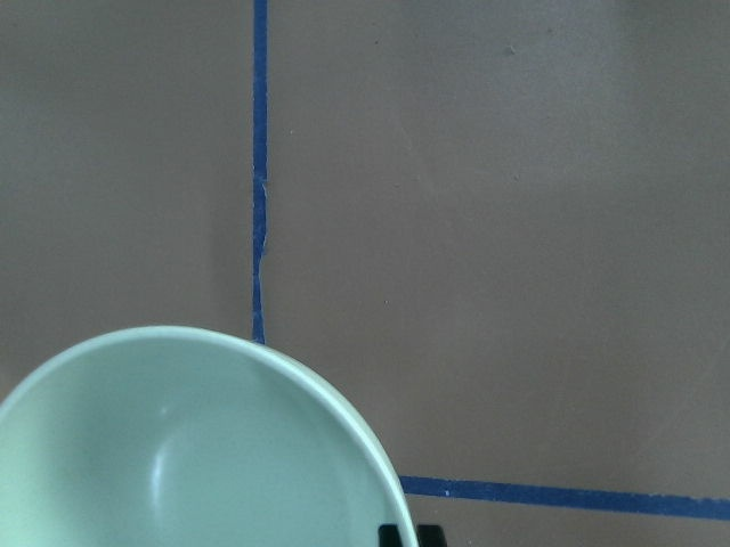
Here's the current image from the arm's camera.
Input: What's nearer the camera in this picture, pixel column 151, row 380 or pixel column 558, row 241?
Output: pixel column 151, row 380
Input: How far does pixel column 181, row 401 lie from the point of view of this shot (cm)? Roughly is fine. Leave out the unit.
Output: 19
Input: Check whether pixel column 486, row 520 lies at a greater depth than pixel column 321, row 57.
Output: no
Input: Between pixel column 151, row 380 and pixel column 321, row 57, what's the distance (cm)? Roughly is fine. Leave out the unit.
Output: 22
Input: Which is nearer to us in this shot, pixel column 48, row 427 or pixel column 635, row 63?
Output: pixel column 48, row 427
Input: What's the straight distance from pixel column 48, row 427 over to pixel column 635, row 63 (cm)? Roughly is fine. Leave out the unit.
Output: 31
